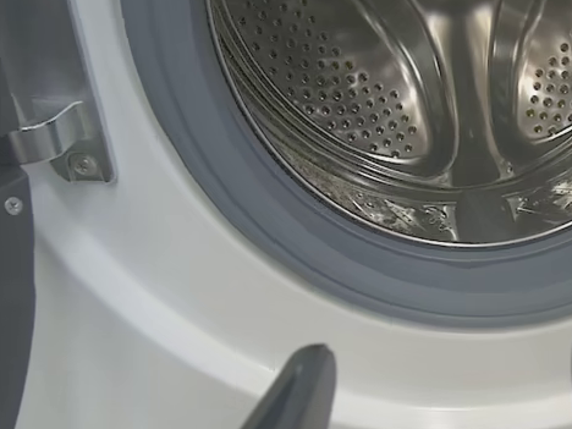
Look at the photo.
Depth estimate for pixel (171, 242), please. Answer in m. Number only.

0.330

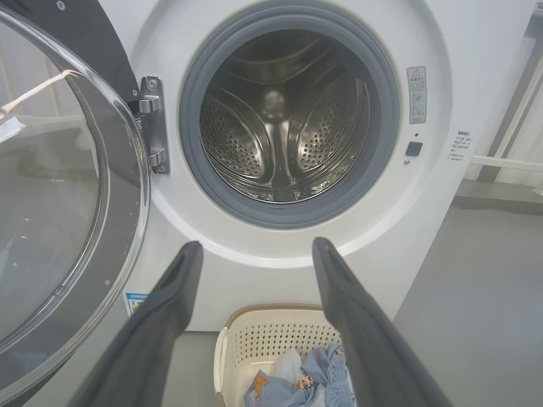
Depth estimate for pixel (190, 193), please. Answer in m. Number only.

0.437

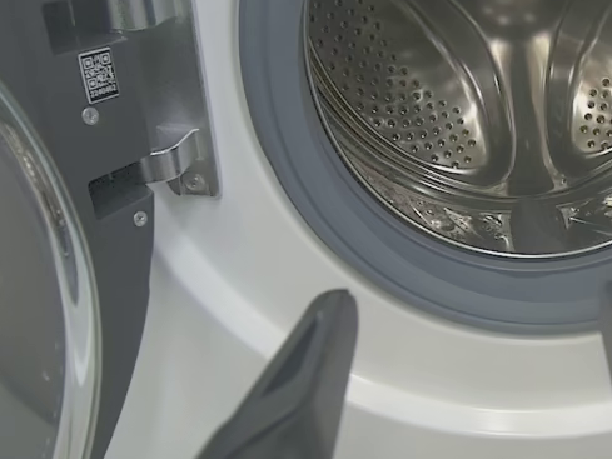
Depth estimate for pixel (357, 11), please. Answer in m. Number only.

0.578

